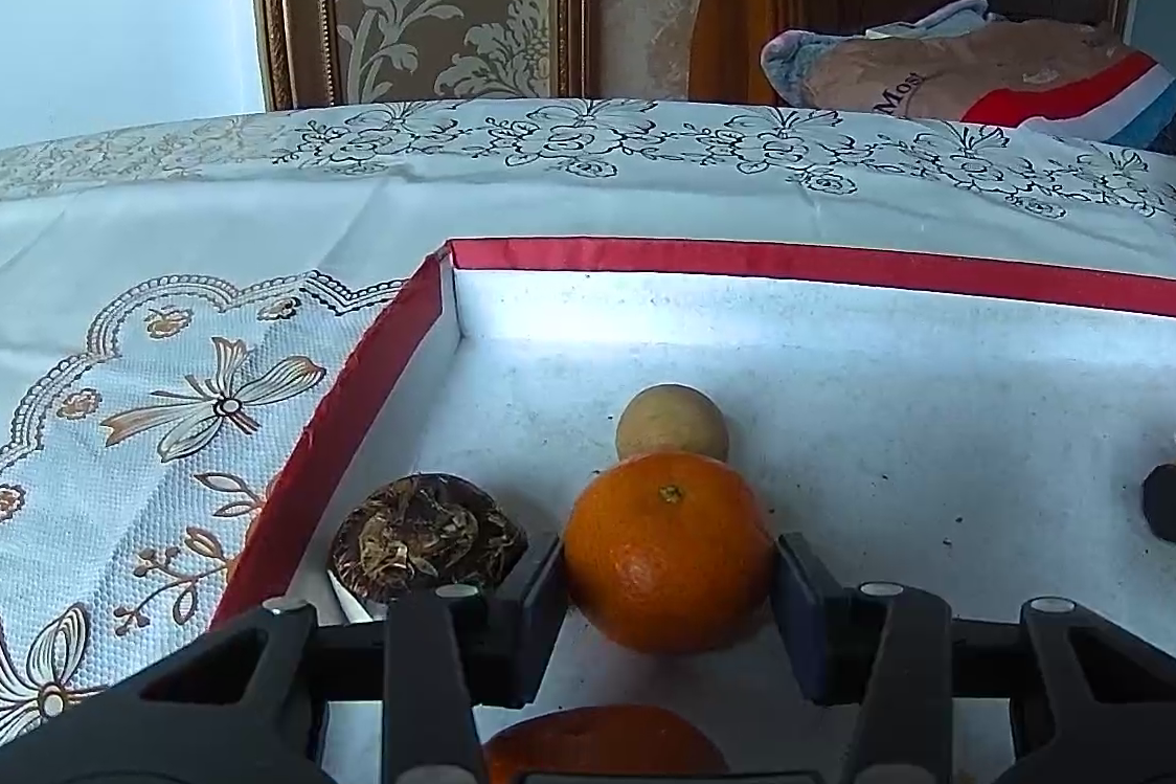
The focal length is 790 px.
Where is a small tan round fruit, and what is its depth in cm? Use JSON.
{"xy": [673, 422], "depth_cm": 18.6}
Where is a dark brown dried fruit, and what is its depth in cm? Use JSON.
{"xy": [426, 535], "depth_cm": 15.0}
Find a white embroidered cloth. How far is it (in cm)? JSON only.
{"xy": [100, 318], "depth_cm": 25.6}
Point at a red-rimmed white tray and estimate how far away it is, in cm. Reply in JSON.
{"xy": [841, 268], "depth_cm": 24.1}
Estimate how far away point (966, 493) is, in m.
0.199
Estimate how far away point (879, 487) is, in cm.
20.1
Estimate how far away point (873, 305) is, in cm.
24.4
